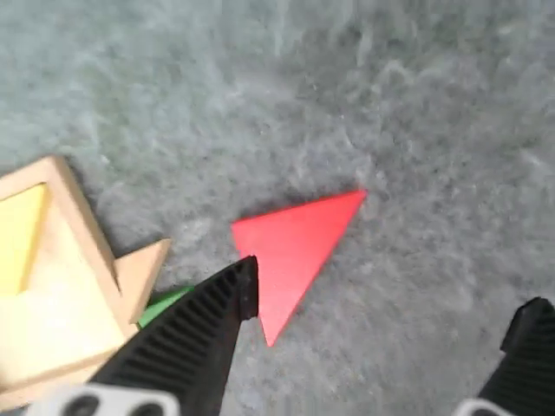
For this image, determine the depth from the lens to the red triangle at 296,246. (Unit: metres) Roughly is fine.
0.19
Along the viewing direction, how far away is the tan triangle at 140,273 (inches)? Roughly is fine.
8
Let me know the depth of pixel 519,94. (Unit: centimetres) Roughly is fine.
17
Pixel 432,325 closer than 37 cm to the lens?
yes
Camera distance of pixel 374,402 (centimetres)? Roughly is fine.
21
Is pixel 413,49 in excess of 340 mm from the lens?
no
